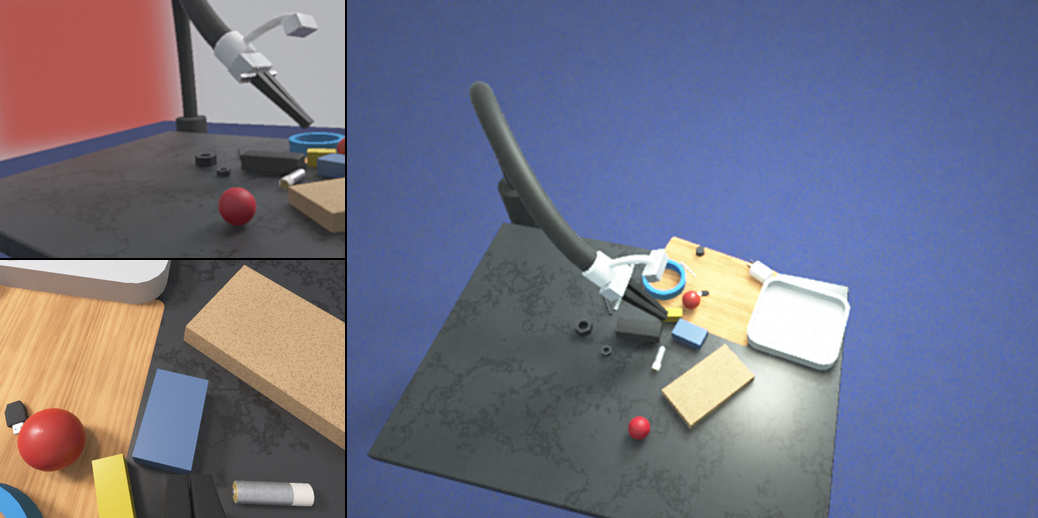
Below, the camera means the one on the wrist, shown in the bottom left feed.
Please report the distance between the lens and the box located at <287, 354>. Roughly 21.3 centimetres.
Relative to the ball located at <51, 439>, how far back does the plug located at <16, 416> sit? Roughly 3.8 centimetres.
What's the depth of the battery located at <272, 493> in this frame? Roughly 17.8 centimetres.
